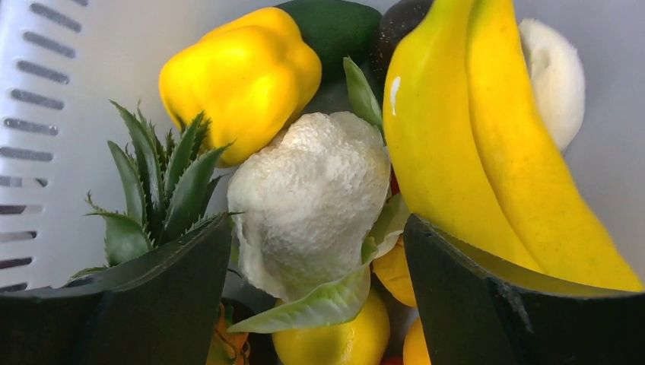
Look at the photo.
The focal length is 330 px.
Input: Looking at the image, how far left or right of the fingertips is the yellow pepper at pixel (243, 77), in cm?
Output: left by 3 centimetres
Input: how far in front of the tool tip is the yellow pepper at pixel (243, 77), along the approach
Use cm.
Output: 5 centimetres
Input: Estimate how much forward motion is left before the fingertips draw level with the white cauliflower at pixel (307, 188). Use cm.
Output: 1 centimetre
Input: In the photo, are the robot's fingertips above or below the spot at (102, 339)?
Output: above
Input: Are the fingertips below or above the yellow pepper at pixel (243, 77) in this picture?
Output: below
